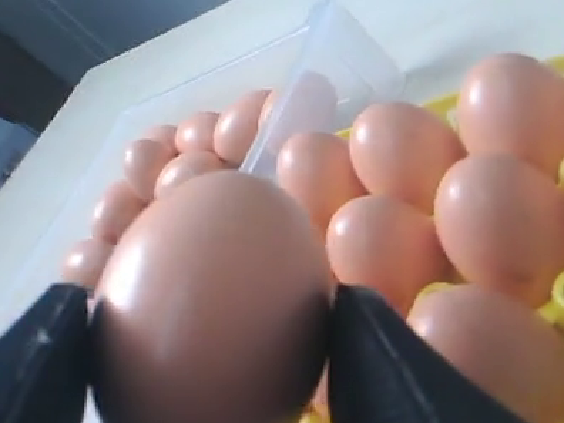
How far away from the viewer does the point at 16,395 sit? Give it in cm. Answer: Around 8.1 cm.
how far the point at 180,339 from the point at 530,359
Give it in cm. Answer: Just about 13.2 cm.
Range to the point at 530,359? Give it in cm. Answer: About 20.7 cm from the camera.
